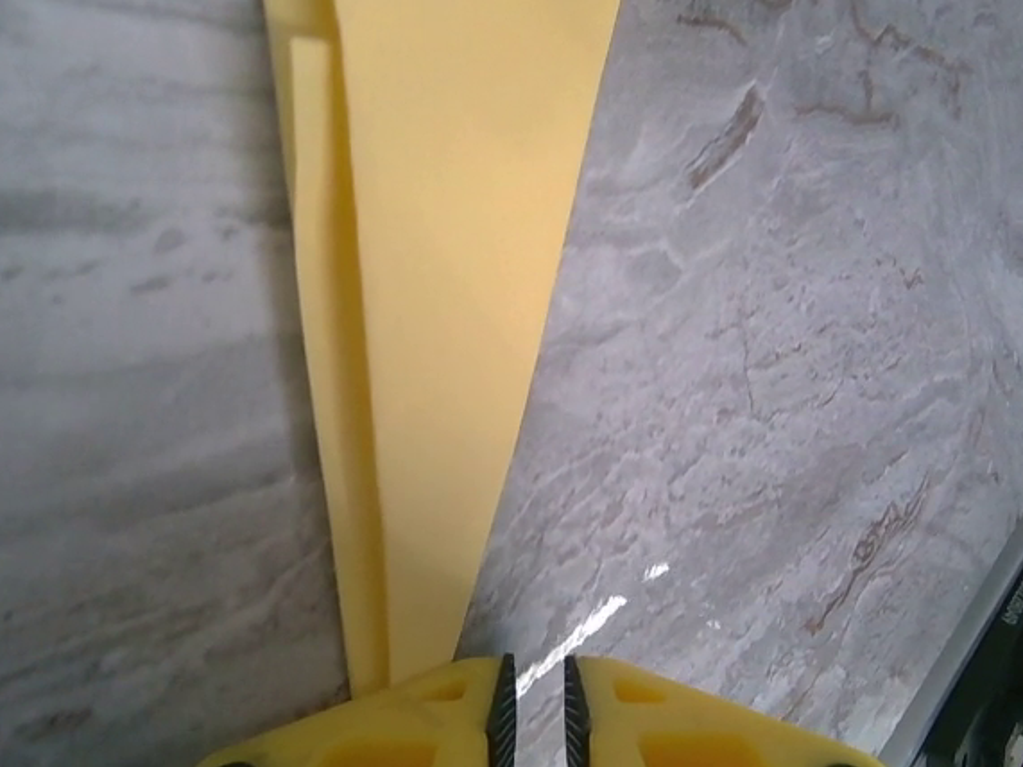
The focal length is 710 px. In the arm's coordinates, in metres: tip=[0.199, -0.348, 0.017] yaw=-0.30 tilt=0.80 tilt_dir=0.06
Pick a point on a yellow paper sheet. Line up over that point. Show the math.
Yellow paper sheet: at (438, 115)
Spot straight below the gripper: (504, 676)
Error right in the picture ~ -0.013 m
Error up in the picture ~ 0.070 m
Picture right, in the arm's axes = (cos(yaw), sin(yaw)) = (cos(-0.30), sin(-0.30)) = (0.955, -0.296)
Picture up, in the arm's axes = (-sin(yaw), cos(yaw)) = (0.296, 0.955)
Move = error right * picture right + error up * picture up = -0.013 * (0.955, -0.296) + 0.070 * (0.296, 0.955) = (0.008, 0.071) m
Target = tip + move = (0.199, -0.348) + (0.008, 0.071) = (0.207, -0.277) m
Length of the move = sqrt(0.008**2 + 0.071**2) = 0.071 m
Already lined up (within 0.02 m)? 0.071 >= 0.02, so no
